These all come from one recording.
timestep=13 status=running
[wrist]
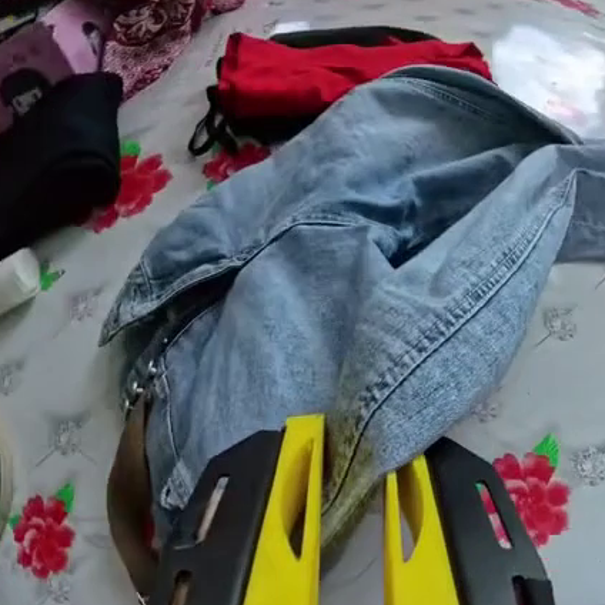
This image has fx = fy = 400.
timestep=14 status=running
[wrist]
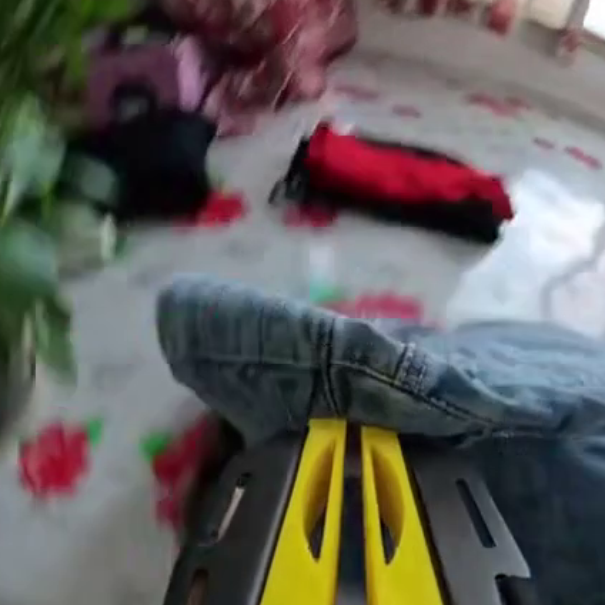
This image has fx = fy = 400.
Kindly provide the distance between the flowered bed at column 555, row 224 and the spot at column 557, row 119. 100.5 centimeters
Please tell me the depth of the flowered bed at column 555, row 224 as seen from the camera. 66.4 centimeters
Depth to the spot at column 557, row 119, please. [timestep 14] 131.9 centimeters
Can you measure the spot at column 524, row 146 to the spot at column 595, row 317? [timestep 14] 68.5 centimeters
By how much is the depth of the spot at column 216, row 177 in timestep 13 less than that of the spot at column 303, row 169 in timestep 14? 16.2 centimeters
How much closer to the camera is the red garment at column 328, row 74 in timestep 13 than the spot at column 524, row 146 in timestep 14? 51.3 centimeters
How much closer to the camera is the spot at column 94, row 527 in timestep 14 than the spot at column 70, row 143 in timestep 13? 15.0 centimeters
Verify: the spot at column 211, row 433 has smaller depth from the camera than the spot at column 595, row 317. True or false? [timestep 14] True
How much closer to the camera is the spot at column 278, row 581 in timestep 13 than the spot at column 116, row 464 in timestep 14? 23.1 centimeters
